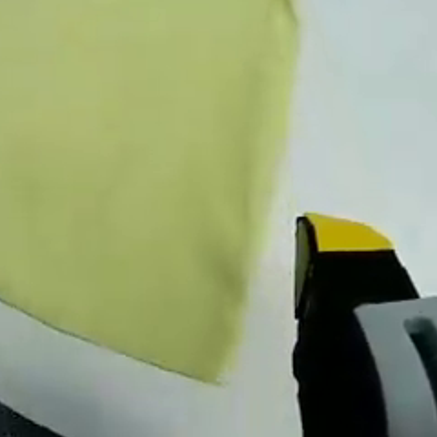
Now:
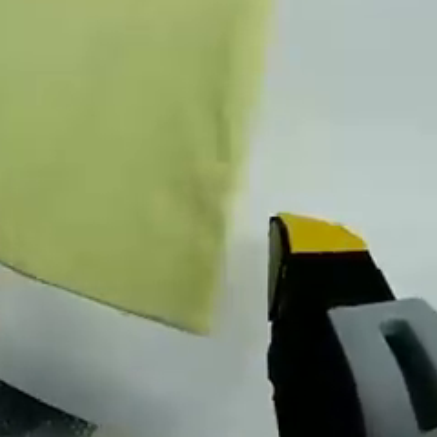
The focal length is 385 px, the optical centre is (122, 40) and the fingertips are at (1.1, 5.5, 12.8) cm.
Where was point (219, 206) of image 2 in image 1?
[239, 267]
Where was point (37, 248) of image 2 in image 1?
[61, 303]
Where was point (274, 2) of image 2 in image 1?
[298, 72]
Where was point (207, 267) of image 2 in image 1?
[227, 325]
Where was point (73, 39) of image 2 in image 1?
[102, 105]
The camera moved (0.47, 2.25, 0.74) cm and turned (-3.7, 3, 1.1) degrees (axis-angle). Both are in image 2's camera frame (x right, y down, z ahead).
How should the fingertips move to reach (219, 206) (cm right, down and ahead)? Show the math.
Same point in image 1: (239, 267)
Lens distortion: too large to triangulate
Depth ≈ 13.5 cm
Right of the camera ≈ 3.7 cm
Down from the camera ≈ 6.4 cm
From the fingertips = (right, down, depth) - fingertips = (3.7, 6.4, 13.5) - (1.1, 5.5, 12.8) = (2.6, 0.9, 0.7) cm
Would the fingertips close on that exact spot? maybe
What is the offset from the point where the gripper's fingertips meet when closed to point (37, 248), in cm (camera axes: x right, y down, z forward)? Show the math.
Same point in image 1: (61, 303)
Lens distortion: too large to triangulate
Depth ≈ 13.5 cm
Right of the camera ≈ -3.4 cm
Down from the camera ≈ 8.3 cm
From the fingertips = (right, down, depth) - fingertips = (-3.4, 8.3, 13.5) - (1.1, 5.5, 12.8) = (-4.5, 2.8, 0.7) cm
Would the fingertips close on that exact spot? no
